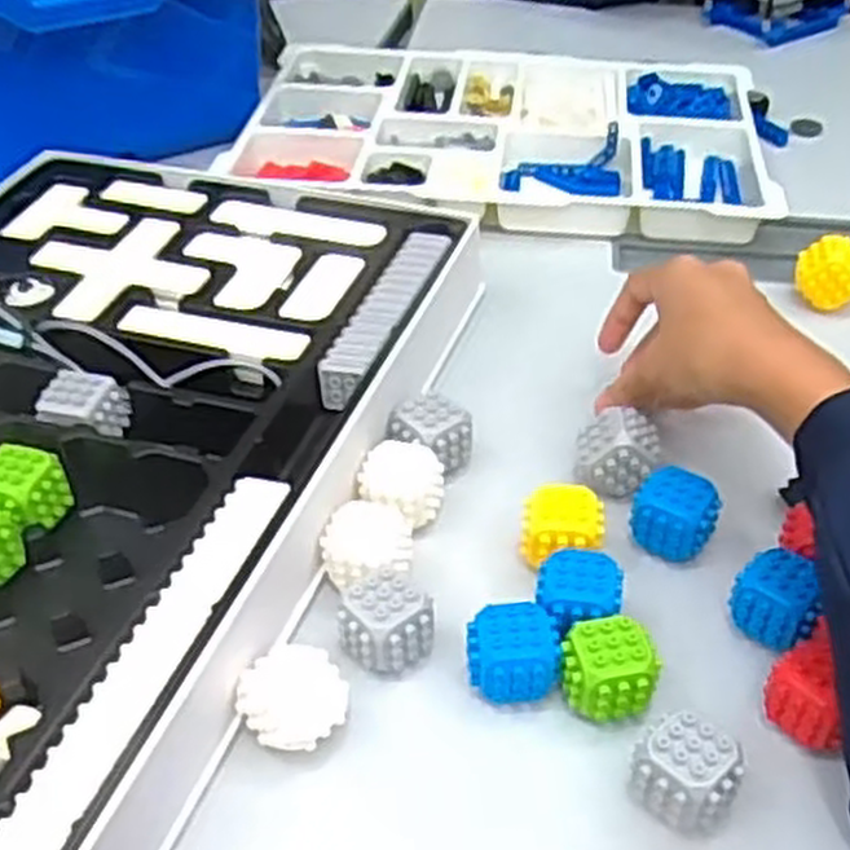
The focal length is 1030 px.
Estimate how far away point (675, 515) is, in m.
0.472
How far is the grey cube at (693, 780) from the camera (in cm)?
39.1
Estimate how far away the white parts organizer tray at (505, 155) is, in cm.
76.7
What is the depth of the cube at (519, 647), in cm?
43.1
